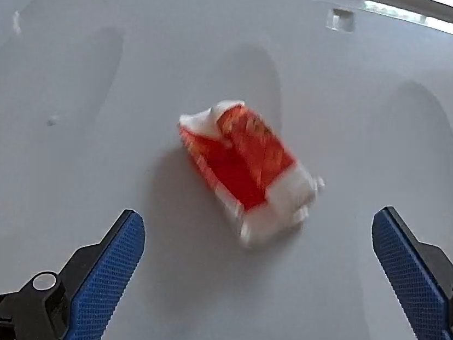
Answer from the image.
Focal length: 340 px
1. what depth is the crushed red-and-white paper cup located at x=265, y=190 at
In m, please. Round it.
Its depth is about 0.15 meters.
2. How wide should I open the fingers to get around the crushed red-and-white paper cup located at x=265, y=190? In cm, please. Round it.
4 centimeters or so.
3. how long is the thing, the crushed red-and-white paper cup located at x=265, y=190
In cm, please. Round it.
Estimated 7 centimeters.
